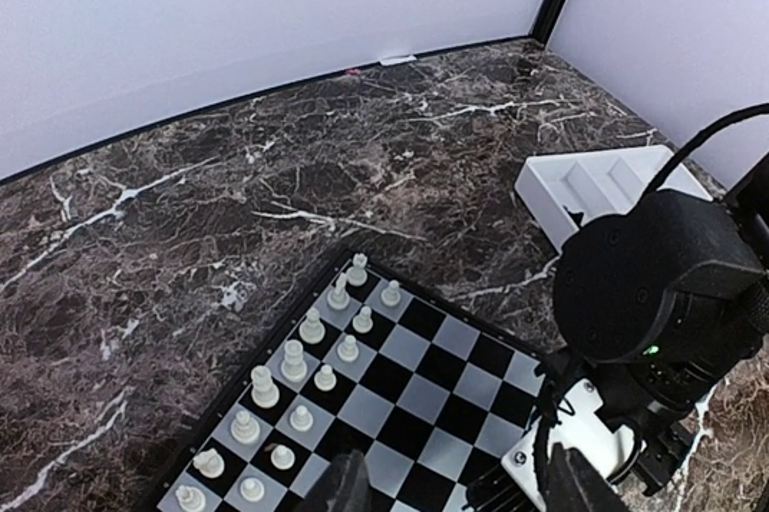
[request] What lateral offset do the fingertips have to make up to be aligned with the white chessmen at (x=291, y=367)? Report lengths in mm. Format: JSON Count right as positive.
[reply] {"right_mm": -112}
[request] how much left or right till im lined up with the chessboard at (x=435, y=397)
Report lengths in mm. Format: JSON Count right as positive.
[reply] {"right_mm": -13}
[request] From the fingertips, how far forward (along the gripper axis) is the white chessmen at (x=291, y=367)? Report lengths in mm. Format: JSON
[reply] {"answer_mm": 185}
